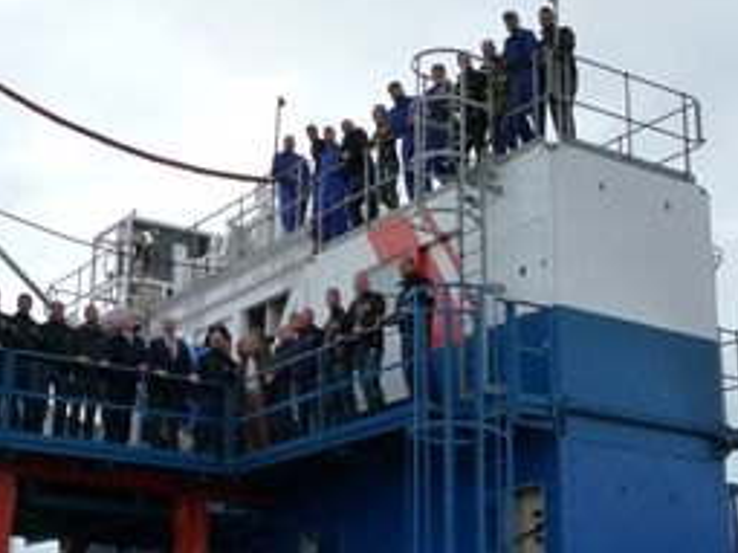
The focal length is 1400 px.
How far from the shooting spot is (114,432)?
55.8 ft

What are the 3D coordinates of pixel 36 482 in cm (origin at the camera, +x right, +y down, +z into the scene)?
(-412, 254, 1713)

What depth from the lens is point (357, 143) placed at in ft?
60.9

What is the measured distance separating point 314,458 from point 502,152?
4253 millimetres

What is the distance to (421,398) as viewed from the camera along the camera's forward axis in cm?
1408

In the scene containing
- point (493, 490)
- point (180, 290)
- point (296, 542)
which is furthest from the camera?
point (180, 290)

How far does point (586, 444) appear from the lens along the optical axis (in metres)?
15.0

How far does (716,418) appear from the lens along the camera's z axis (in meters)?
16.3

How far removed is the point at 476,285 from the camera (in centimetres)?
1536

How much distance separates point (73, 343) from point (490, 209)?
16.9 feet

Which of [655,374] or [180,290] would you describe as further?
[180,290]

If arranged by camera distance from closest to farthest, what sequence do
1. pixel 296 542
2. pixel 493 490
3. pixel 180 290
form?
pixel 493 490, pixel 296 542, pixel 180 290

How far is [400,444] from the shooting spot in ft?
52.0

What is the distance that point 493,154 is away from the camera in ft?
54.8

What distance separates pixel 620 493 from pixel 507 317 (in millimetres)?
2294

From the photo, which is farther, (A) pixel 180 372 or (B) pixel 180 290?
(B) pixel 180 290

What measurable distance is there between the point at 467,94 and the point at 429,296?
3.33 metres

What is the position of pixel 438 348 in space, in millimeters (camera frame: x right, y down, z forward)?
(745, 783, 15114)

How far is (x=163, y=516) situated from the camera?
1824cm

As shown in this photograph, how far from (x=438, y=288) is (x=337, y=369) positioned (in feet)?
5.64

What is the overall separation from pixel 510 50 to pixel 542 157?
155 cm

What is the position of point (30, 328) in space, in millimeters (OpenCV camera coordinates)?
(-3939, 605, 16207)
